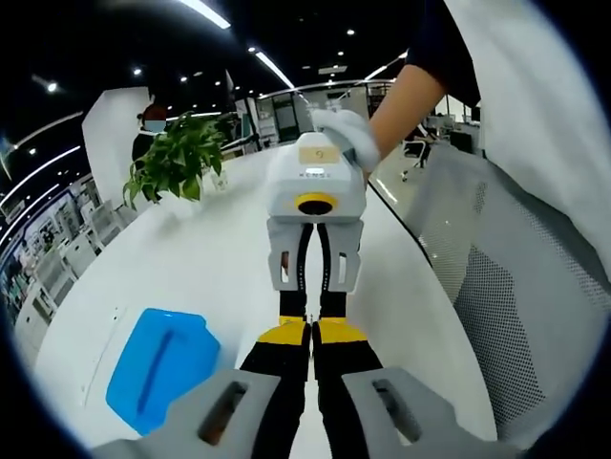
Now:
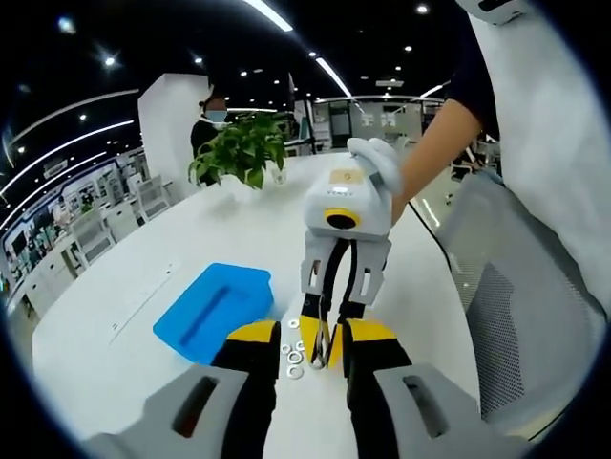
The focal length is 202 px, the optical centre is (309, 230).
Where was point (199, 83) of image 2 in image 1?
[139, 96]
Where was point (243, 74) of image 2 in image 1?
[184, 79]
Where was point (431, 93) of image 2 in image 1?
[376, 74]
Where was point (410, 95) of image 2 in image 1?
[354, 79]
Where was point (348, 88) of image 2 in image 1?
[291, 80]
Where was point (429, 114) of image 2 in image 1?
[374, 95]
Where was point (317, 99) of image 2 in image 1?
[260, 96]
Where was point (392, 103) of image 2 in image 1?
[337, 90]
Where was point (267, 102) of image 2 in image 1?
[211, 106]
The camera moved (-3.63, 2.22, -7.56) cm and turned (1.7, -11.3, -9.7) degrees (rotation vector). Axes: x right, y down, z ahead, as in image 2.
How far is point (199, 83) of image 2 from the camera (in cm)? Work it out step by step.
Match in image 1: (139, 96)
Lens distortion: too large to triangulate
Depth: about 248.6 cm
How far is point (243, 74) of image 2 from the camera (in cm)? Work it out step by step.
Match in image 1: (184, 79)
Lens distortion: too large to triangulate
Depth: about 316.1 cm
